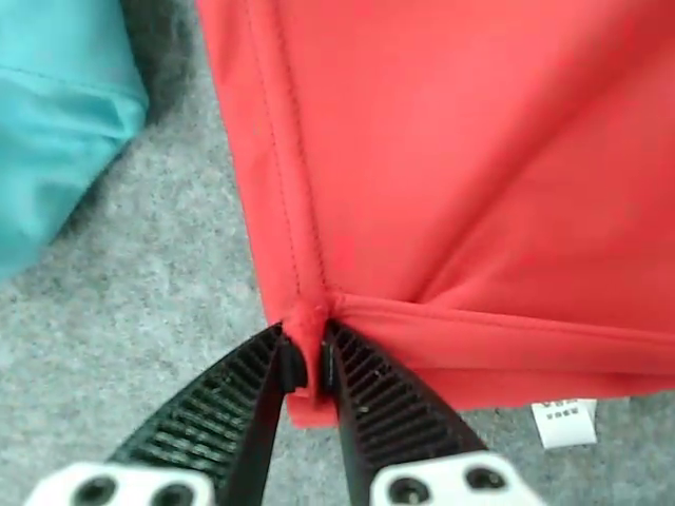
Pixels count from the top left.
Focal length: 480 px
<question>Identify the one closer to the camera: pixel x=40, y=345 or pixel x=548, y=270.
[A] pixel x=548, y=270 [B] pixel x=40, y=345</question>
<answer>A</answer>
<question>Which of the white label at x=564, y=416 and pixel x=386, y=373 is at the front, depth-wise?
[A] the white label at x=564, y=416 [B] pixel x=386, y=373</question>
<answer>B</answer>
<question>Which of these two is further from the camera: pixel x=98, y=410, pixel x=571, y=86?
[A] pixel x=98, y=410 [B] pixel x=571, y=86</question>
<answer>A</answer>
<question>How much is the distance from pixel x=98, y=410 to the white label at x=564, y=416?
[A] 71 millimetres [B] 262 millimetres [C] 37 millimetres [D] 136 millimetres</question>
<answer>D</answer>
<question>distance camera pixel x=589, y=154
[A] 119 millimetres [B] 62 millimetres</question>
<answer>A</answer>
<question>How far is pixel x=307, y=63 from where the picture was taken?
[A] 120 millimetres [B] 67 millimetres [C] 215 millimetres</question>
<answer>A</answer>
